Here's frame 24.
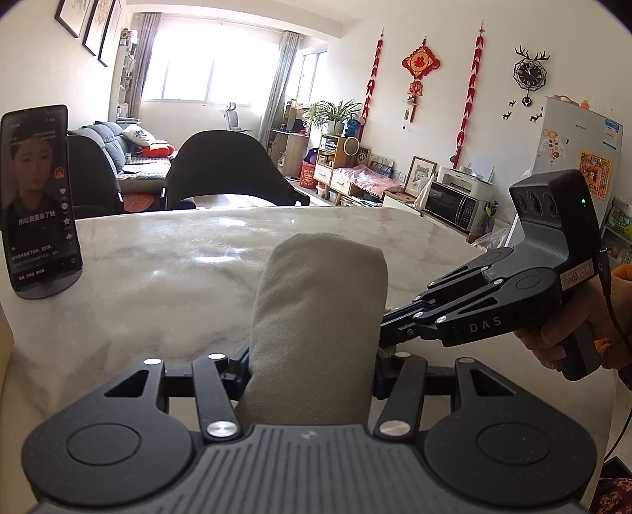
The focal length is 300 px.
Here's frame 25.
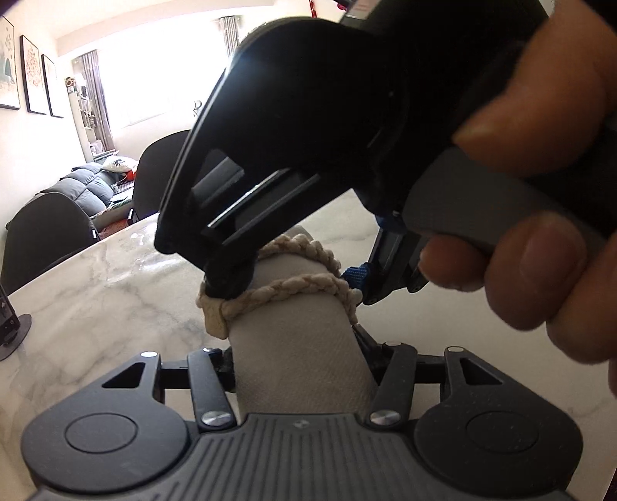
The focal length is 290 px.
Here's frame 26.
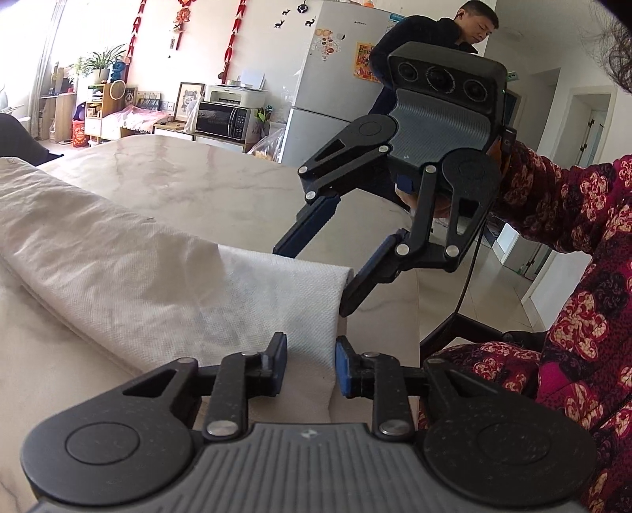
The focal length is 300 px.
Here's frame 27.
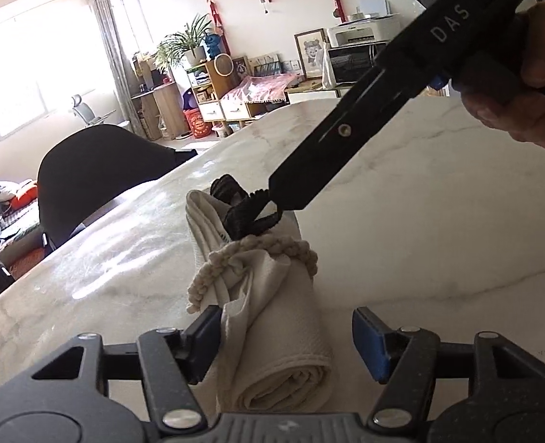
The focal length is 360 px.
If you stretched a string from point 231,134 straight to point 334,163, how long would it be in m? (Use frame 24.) 2.54 m
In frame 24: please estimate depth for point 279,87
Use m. 4.40 m.
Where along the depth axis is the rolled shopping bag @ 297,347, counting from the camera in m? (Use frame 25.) Close to 0.10 m.
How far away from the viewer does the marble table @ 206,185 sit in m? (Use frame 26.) Looks like 0.33 m.
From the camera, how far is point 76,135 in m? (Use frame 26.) Its depth is about 2.47 m.
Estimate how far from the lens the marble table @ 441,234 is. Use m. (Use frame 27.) Roughly 0.22 m.
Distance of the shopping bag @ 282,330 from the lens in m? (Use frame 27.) Roughly 0.13 m.
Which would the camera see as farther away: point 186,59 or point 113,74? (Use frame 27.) Point 113,74 sits farther back.
